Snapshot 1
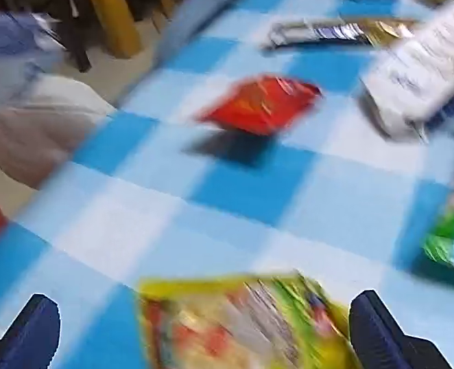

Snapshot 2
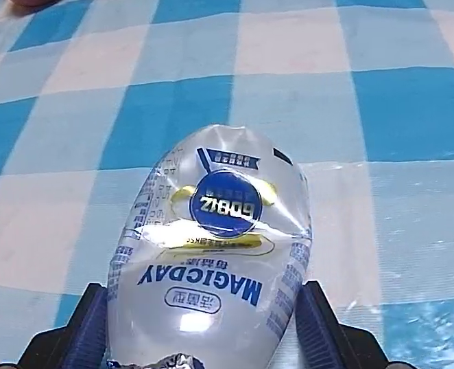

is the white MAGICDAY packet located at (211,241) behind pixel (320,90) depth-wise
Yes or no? no
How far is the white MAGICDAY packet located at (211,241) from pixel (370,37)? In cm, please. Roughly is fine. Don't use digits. fifteen centimetres
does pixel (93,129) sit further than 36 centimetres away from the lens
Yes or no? no
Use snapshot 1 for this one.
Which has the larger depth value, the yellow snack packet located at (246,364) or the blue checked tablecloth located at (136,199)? the blue checked tablecloth
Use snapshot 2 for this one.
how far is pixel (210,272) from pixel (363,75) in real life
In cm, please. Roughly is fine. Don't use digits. thirteen centimetres
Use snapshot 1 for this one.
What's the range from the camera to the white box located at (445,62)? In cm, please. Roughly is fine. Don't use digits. twenty-two centimetres
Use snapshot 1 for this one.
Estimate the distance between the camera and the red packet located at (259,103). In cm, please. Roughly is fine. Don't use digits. twenty-three centimetres
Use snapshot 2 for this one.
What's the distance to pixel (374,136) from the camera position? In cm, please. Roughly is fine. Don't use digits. sixteen centimetres
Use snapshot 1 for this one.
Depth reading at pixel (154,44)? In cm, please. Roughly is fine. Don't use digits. one hundred forty-four centimetres
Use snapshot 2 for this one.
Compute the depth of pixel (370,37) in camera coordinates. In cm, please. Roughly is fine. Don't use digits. twenty centimetres
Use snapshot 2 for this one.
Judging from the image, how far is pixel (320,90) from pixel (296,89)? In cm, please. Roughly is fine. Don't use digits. one centimetre
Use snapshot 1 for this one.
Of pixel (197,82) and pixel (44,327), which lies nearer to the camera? pixel (44,327)
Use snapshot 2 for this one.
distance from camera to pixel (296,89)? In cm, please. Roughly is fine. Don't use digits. nineteen centimetres
